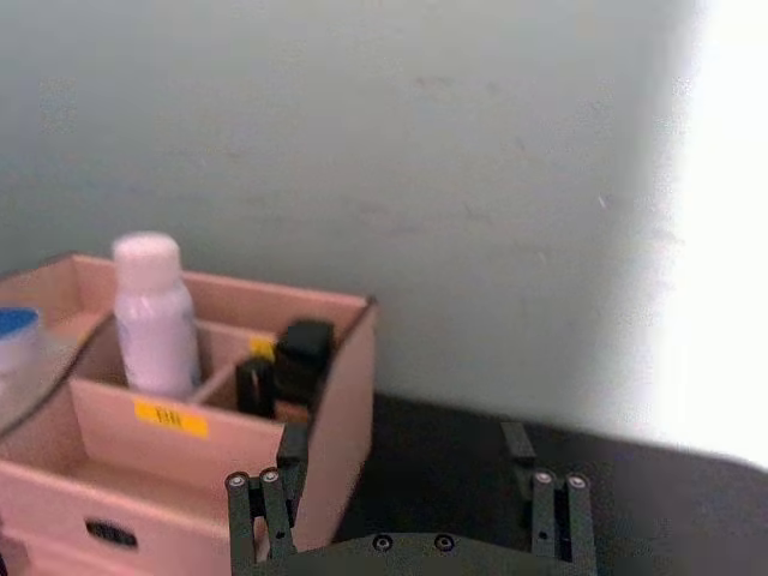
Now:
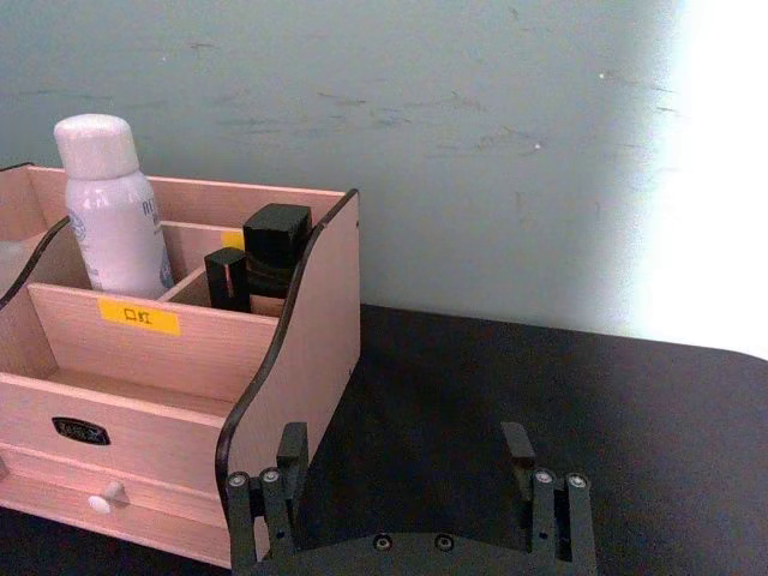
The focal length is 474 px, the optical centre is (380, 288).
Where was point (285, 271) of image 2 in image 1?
[308, 384]
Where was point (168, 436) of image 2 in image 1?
[194, 545]
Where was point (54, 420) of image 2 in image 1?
[86, 520]
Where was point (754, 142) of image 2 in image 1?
[742, 265]
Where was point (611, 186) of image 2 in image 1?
[611, 297]
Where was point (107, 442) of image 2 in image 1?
[135, 545]
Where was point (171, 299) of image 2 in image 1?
[200, 401]
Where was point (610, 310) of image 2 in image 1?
[612, 410]
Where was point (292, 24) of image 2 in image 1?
[322, 141]
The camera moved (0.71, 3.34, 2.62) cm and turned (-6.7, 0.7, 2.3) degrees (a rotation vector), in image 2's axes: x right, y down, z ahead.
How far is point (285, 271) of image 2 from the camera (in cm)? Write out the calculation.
Same point in image 1: (308, 384)
Lens distortion: small
With the camera's turn undone = (308, 384) rotated by (6.7, -0.7, -2.3) degrees = (306, 330)
Shift in y = 330 - 271 = 59 px
Pixels from centre = 330 - 288 = 42 px
Depth = (focal length * move down - pixels from centre * move ahead) / shift = (474 * 3.34 - 42 * 2.62) / 59 = (1583.16 - 110.04) / 59 = 1473.12 / 59 = 25.0 cm
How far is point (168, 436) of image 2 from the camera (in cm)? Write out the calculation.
Same point in image 1: (194, 545)
Lens distortion: small
With the camera's turn undone = (194, 545) rotated by (6.7, -0.7, -2.3) degrees = (207, 485)
Shift in y = 485 - 436 = 49 px
Pixels from centre = 485 - 288 = 197 px
Depth = (focal length * move down - pixels from centre * move ahead) / shift = (474 * 3.34 - 197 * 2.62) / 49 = (1583.16 - 516.14) / 49 = 1067.02 / 49 = 21.8 cm
